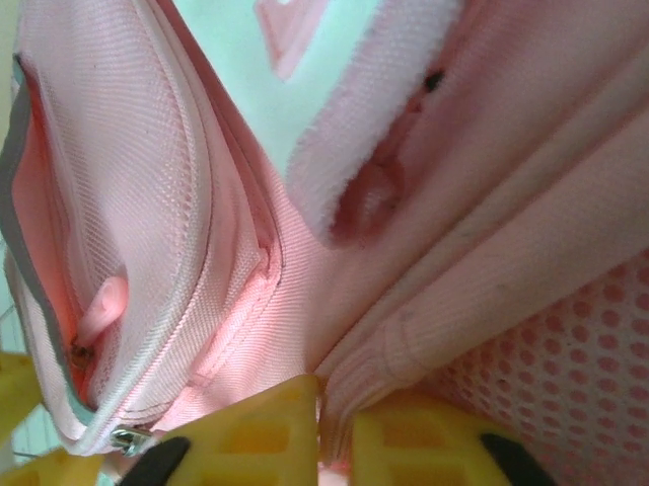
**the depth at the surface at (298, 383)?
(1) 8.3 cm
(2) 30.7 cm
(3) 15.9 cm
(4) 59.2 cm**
1

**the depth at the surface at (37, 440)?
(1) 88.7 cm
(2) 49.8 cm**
2

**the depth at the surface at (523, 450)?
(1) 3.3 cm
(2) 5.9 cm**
2

